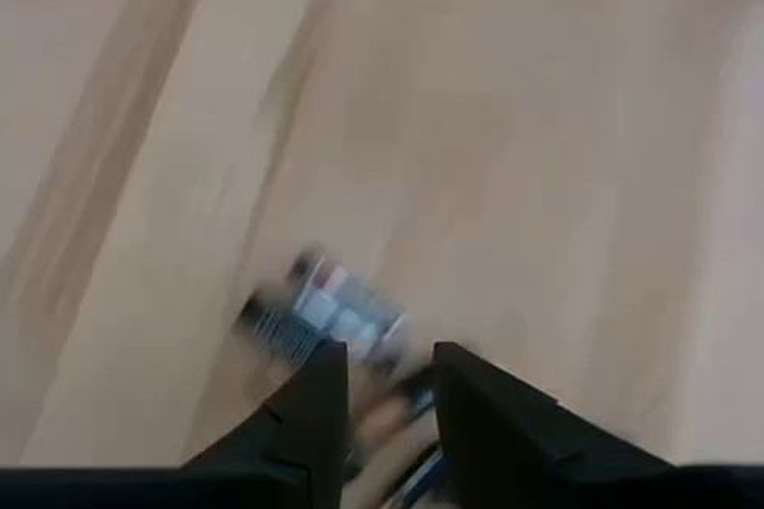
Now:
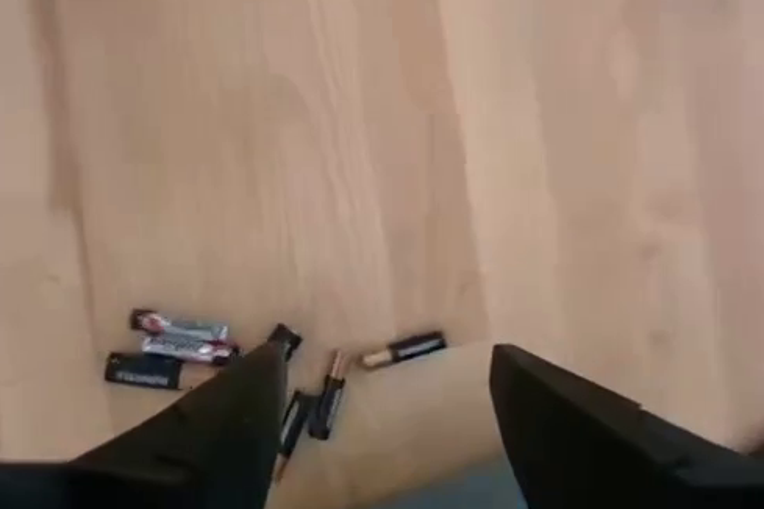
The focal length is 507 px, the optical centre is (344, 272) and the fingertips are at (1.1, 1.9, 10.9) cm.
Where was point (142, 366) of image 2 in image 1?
[282, 328]
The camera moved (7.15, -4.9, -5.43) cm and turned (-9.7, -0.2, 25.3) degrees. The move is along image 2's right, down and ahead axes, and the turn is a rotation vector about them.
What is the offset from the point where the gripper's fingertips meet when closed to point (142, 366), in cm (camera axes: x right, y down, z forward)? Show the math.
In image 1: (282, 328)
Lens distortion: small
Without the rotation = (282, 328) rotated by (9.7, 0.2, -25.3) degrees = (295, 265)
Shift in x = 295 − 142 = 153 px
Pixels from centre = 295 − 344 = -49 px
Depth = (focal length × move right − pixels from centre × move ahead) / shift = (507 × 7.15 − (-49) × (-5.43)) / 153 = (3625.05 − 266.07) / 153 = 3358.98 / 153 = 22.0 cm
Right of the camera = (x − centre x) × depth / focal length = (142 − 344) × 22.0 / 507 = -8.8 cm
Down from the camera = (y − centre y) × depth / focal length = (366 − 272) × 22.0 / 507 = 4.1 cm
Offset = (right, down, depth) − fingertips = (-8.8, 4.1, 22.0) − (1.1, 1.9, 10.9) = (-9.9, 2.2, 11.1) cm
Would closing now pinch that exact spot? no
